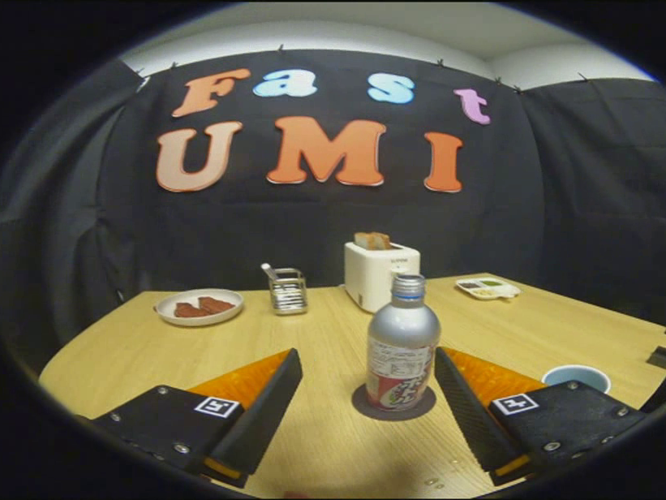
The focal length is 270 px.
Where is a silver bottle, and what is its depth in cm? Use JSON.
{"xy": [402, 348], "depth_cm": 19.6}
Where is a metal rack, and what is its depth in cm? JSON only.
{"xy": [286, 290], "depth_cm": 46.8}
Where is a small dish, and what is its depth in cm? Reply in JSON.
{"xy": [487, 287], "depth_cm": 59.1}
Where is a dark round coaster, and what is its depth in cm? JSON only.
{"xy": [393, 413], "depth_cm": 22.1}
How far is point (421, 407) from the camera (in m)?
0.228
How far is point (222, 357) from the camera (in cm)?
31.2
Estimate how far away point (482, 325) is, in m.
0.420
